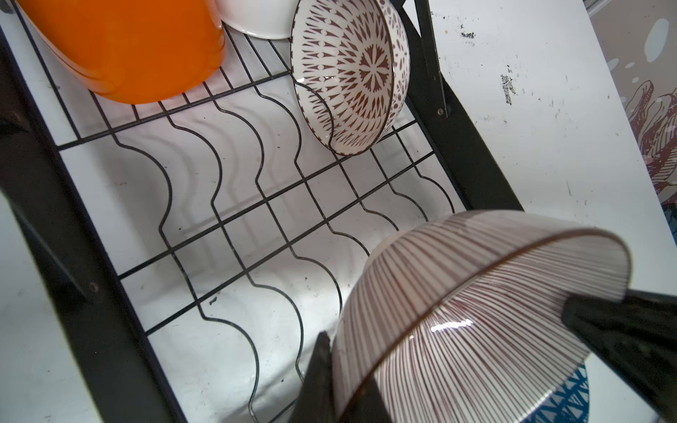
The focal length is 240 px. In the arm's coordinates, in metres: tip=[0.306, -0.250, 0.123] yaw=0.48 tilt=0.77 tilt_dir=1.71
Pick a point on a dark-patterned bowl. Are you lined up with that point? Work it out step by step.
Dark-patterned bowl: at (352, 73)
Spot straight below the gripper: (294, 308)
Offset right in the picture ≈ 0.040 m
Offset up in the picture ≈ 0.187 m
Picture right, in the arm's axes = (cos(yaw), sin(yaw)) = (cos(0.48), sin(0.48)) = (0.887, 0.462)
Picture up, in the arm's axes = (-sin(yaw), cos(yaw)) = (-0.462, 0.887)
Move = offset right · picture right + offset up · picture up = 0.040 · (0.887, 0.462) + 0.187 · (-0.462, 0.887) = (-0.051, 0.184) m
Goal = tip + move = (0.306, -0.250) + (-0.051, 0.184) = (0.255, -0.066) m
Length of the move = √((-0.051)² + 0.184²) = 0.191 m
Lined up (within 0.02 m)? 0.191 ≥ 0.02, so no
